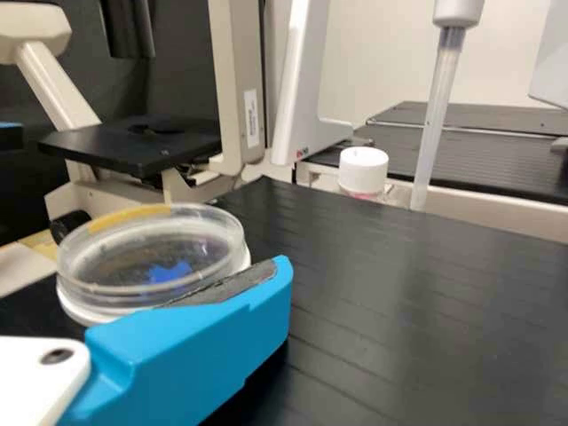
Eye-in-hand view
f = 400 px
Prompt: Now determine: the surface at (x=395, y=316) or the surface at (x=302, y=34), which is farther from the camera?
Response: surface at (x=302, y=34)

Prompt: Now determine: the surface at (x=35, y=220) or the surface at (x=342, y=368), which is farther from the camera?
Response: surface at (x=35, y=220)

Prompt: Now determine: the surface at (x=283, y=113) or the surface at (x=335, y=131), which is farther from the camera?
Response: surface at (x=335, y=131)

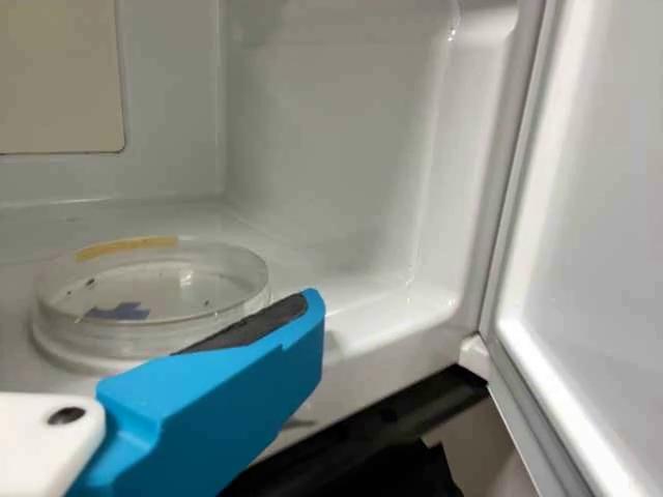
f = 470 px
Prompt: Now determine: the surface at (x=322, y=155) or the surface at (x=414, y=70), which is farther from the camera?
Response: surface at (x=322, y=155)

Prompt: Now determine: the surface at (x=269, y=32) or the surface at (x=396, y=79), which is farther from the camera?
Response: surface at (x=269, y=32)

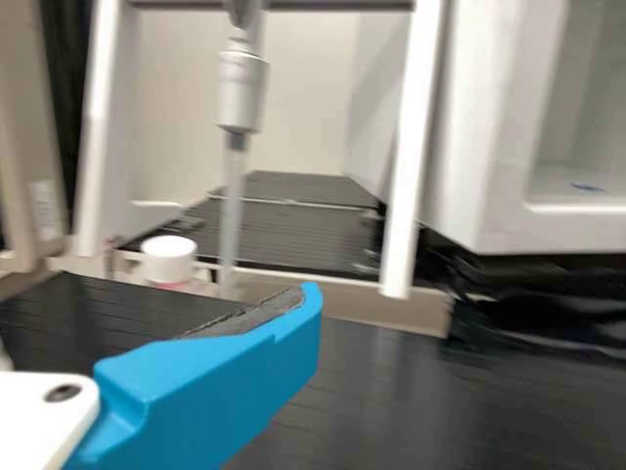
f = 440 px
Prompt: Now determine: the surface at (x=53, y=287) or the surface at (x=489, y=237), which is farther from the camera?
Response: surface at (x=53, y=287)

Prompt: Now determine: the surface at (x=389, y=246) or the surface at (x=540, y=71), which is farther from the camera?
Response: surface at (x=389, y=246)

